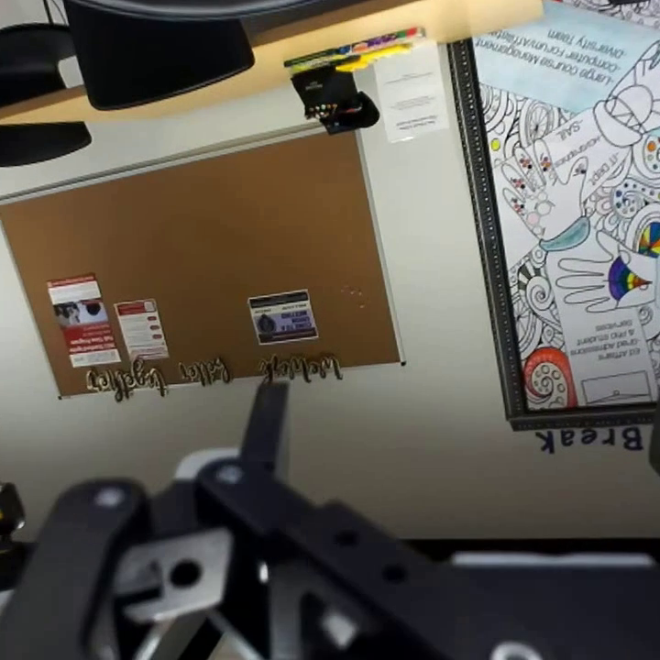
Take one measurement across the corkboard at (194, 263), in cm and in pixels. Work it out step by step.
Real size ≈ 90.2 cm
Opposite edges: (175, 166), (214, 357)
Size in pixels = √((214 - 175)² + (357 - 166)²) = 195 px
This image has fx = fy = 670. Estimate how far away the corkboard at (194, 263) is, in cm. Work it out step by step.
Depth = focal length × real size / size in pixels = 670 × 90.2 / 195 = 309.9 cm
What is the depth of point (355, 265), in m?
2.879
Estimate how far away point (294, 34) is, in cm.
169.3
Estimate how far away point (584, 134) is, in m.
2.451
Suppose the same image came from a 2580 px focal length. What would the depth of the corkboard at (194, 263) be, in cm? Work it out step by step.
Depth = focal length × real size / size in pixels = 2580 × 90.2 / 195 = 1193.4 cm
